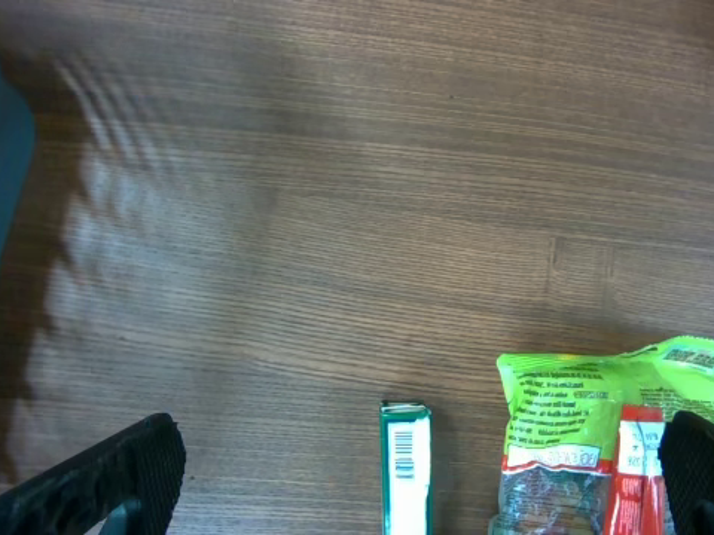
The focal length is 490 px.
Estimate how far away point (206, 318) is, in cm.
26.2
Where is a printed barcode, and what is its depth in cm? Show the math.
Pixel: (402, 436)
Edge pixels: (402, 431), (404, 478)
Size in pixels = √((404 − 402)² + (478 − 431)²) = 47 px
True size ≈ 2.2 cm
Depth = focal length × true size / size in pixels = 490 × 2.2 / 47 = 22.9 cm
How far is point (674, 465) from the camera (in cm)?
9.1
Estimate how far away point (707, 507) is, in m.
0.082
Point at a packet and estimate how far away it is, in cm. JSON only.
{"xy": [567, 391], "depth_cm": 24.0}
